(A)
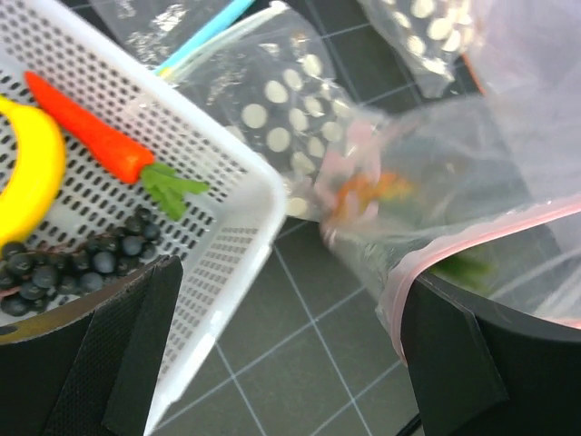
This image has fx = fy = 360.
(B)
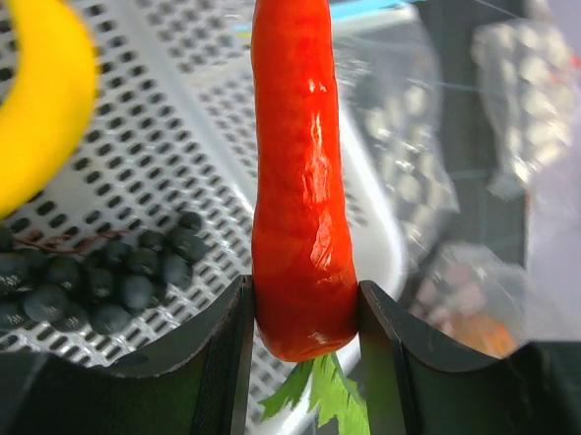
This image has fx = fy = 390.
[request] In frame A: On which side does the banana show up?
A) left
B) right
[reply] A
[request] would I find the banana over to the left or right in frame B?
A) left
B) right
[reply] A
